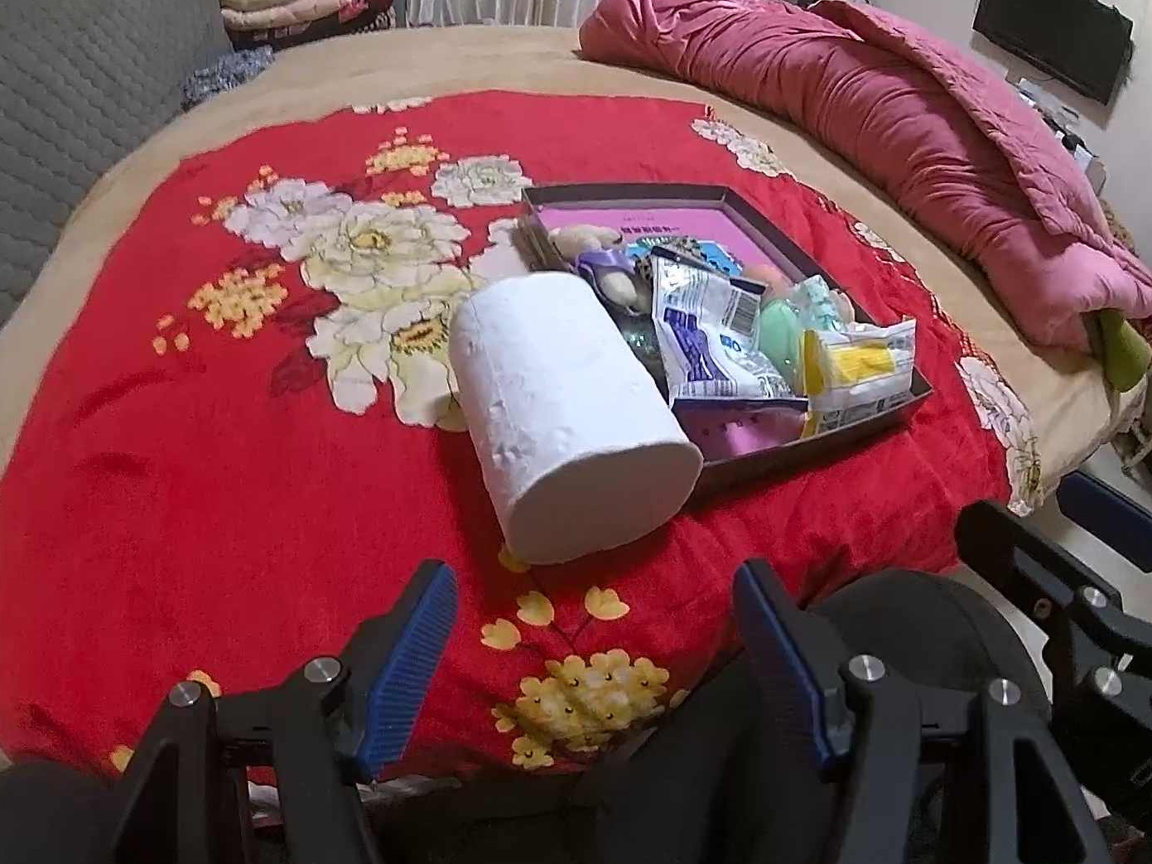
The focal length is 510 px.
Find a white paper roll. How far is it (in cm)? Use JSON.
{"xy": [587, 462], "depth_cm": 18.6}
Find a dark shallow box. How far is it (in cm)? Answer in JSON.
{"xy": [633, 208], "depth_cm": 45.1}
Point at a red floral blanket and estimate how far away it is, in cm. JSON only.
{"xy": [242, 455], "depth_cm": 24.0}
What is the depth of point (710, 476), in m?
0.252
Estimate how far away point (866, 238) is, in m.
0.522
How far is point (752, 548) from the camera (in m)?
0.249
